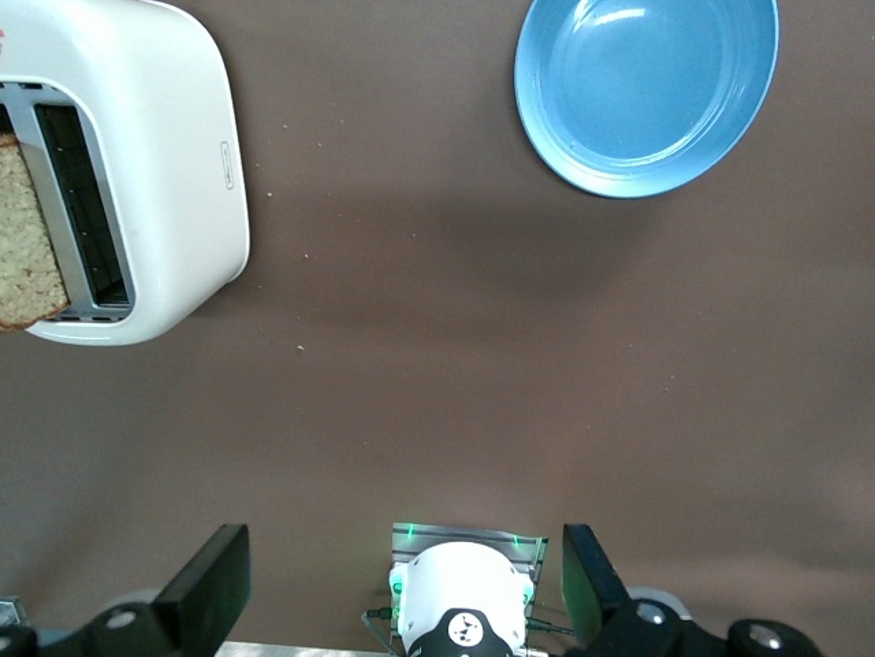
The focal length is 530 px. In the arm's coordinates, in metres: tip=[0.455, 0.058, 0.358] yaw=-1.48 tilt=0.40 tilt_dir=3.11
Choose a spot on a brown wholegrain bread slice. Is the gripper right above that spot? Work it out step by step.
Brown wholegrain bread slice: pixel (32, 284)
Going straight down, the gripper lands at: (448, 214)
Error right in the image ~ -0.257 m
Error up in the image ~ 0.010 m, after correcting for the viewing angle (in raw pixels, the point is below the landing spot)
Image right, in the arm's axes = (cos(yaw), sin(yaw)) = (cos(-1.48), sin(-1.48)) = (0.091, -0.996)
Image up, in the arm's axes = (-sin(yaw), cos(yaw)) = (0.996, 0.091)
Move = error right * image right + error up * image up = -0.257 * (0.091, -0.996) + 0.010 * (0.996, 0.091) = (-0.013, 0.257) m
New position = tip + move = (0.455, 0.058) + (-0.013, 0.257) = (0.442, 0.315) m
Distance to move = sqrt((-0.013)**2 + 0.257**2) = 0.257 m
Lined up (within 0.02 m)? 0.257 >= 0.02, so no
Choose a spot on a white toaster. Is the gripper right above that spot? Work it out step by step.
White toaster: pixel (116, 108)
Going straight down, the gripper lands at: (448, 214)
Error right in the image ~ -0.187 m
Error up in the image ~ 0.108 m
Image right, in the arm's axes = (cos(yaw), sin(yaw)) = (cos(-1.48), sin(-1.48)) = (0.091, -0.996)
Image up, in the arm's axes = (-sin(yaw), cos(yaw)) = (0.996, 0.091)
Move = error right * image right + error up * image up = -0.187 * (0.091, -0.996) + 0.108 * (0.996, 0.091) = (0.091, 0.196) m
New position = tip + move = (0.455, 0.058) + (0.091, 0.196) = (0.546, 0.254) m
Distance to move = sqrt(0.091**2 + 0.196**2) = 0.216 m
Lined up (within 0.02 m)? 0.216 >= 0.02, so no
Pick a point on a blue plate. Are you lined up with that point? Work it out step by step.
Blue plate: pixel (639, 92)
Going straight down, the gripper lands at: (448, 214)
Error right in the image ~ 0.159 m
Error up in the image ~ 0.101 m
Image right, in the arm's axes = (cos(yaw), sin(yaw)) = (cos(-1.48), sin(-1.48)) = (0.091, -0.996)
Image up, in the arm's axes = (-sin(yaw), cos(yaw)) = (0.996, 0.091)
Move = error right * image right + error up * image up = 0.159 * (0.091, -0.996) + 0.101 * (0.996, 0.091) = (0.115, -0.149) m
New position = tip + move = (0.455, 0.058) + (0.115, -0.149) = (0.570, -0.091) m
Distance to move = sqrt(0.115**2 + (-0.149)**2) = 0.188 m
Lined up (within 0.02 m)? 0.188 >= 0.02, so no
